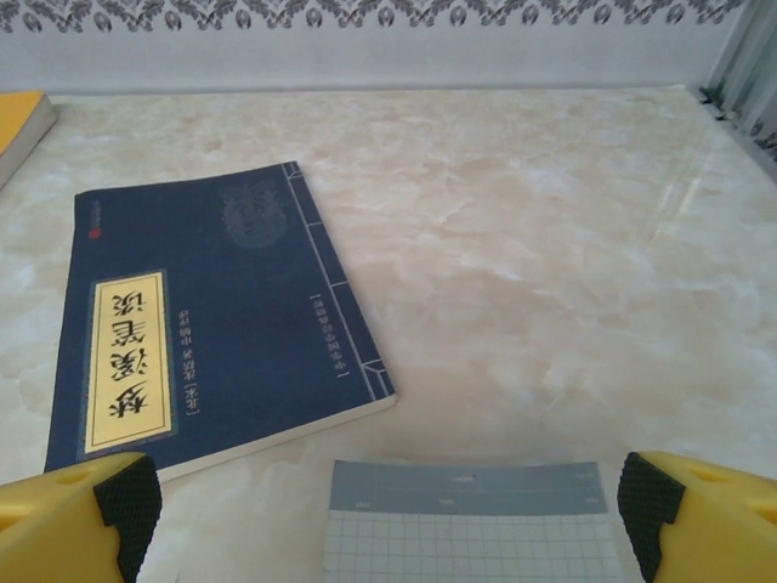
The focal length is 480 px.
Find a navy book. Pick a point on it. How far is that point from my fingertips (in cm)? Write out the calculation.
Where the fingertips would meet: pixel (391, 477), depth ~ 9.3 cm
Navy book: pixel (219, 322), depth ~ 21.9 cm
Ahead = object depth - fingertip depth = 21.9 - 9.3 = 12.6 cm
Right of the fingertips ~ -7.8 cm
Down from the fingertips ~ -2.4 cm
Total distance = sqrt(ahead**2 + right**2 + down**2) = sqrt(12.6**2 + (-7.8)**2 + (-2.4)**2) = 15.0 cm
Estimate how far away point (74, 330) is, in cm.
21.3
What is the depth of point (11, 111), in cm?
34.4
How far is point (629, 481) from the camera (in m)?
0.091
